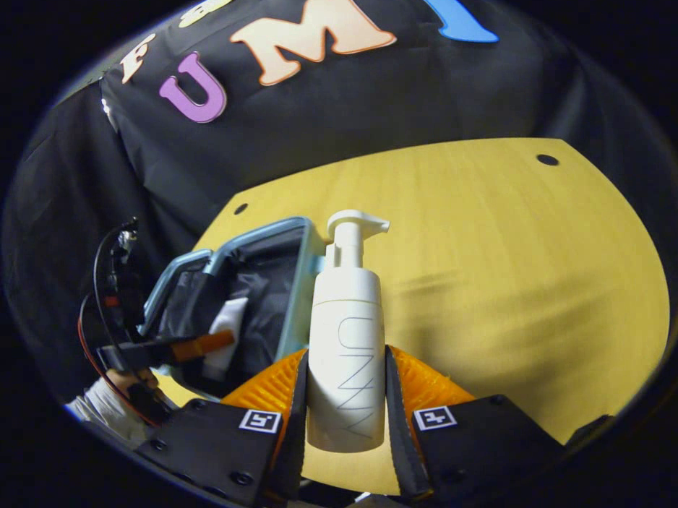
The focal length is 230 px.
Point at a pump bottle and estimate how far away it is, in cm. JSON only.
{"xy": [345, 333], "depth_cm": 11.6}
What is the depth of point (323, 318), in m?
0.125
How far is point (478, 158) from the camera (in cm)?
44.1
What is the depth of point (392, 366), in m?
0.111
